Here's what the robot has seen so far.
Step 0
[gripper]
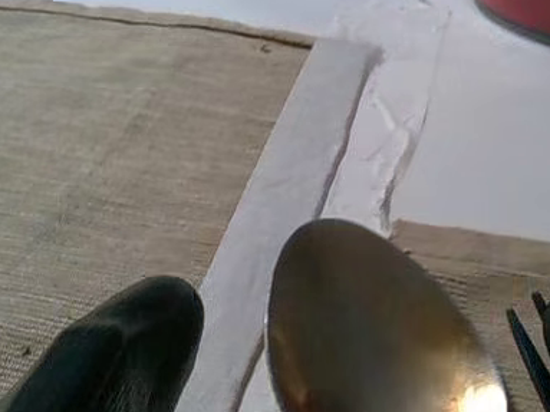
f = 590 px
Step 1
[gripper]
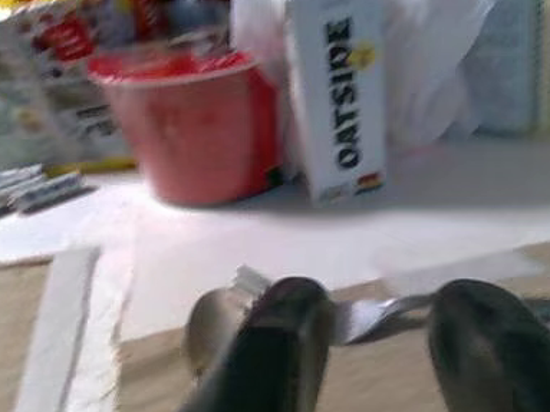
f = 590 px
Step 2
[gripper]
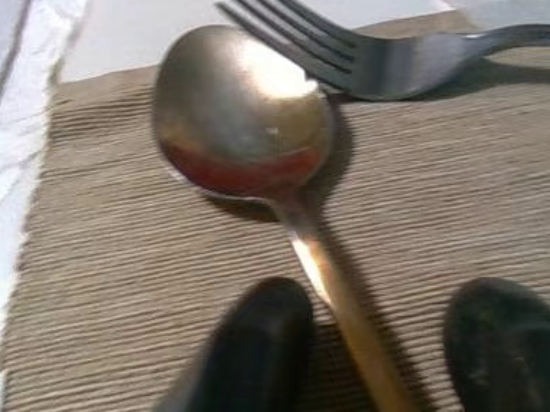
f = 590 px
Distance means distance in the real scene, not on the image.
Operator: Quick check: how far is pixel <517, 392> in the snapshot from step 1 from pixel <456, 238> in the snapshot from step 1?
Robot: About 22.4 centimetres.
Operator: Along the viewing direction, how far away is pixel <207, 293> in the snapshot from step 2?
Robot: I'd estimate 11.3 centimetres.
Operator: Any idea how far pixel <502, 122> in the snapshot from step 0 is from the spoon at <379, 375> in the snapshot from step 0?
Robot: ~10.8 centimetres
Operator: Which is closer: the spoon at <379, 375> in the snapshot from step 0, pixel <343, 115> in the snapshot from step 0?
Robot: the spoon at <379, 375> in the snapshot from step 0
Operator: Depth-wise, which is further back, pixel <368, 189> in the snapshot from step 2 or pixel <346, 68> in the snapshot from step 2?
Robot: That would be pixel <346, 68> in the snapshot from step 2.
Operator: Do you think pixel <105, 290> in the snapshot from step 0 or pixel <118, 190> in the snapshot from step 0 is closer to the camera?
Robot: Pixel <105, 290> in the snapshot from step 0 is closer.
